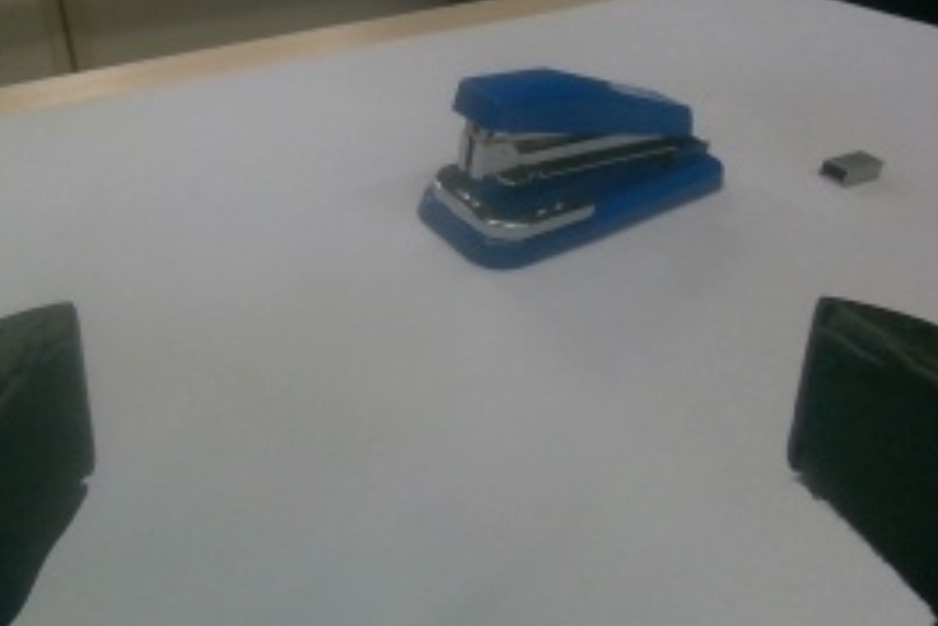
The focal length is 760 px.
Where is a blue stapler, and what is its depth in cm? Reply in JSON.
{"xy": [582, 155], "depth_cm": 30.1}
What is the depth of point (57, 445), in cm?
7.9
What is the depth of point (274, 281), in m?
0.274
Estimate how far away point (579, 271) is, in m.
0.281
